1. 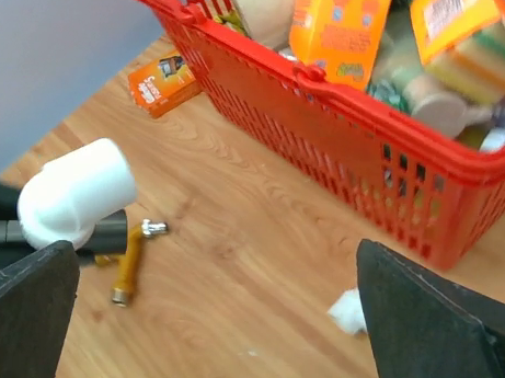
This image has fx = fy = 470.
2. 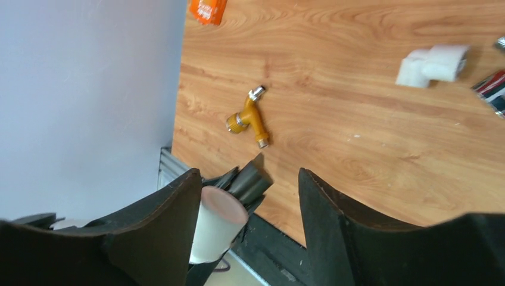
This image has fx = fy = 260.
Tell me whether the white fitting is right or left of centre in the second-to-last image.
left
